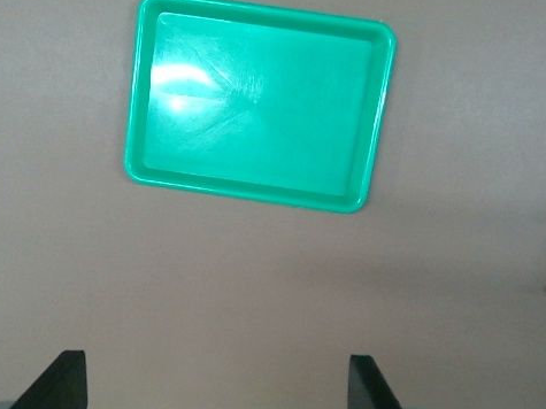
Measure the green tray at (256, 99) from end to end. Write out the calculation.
Physical size ≈ 33.5 cm
Endpoints: (131, 85), (381, 120)
Apparent size = sqrt((381 - 131)^2 + (120 - 85)^2) = 252 px
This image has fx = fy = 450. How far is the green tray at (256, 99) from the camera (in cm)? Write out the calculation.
Depth = focal length * physical size / apparent size = 450 * 33.5 / 252 = 59.8 cm
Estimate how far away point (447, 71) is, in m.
0.599
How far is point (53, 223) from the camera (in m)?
0.657
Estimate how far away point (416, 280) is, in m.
0.658
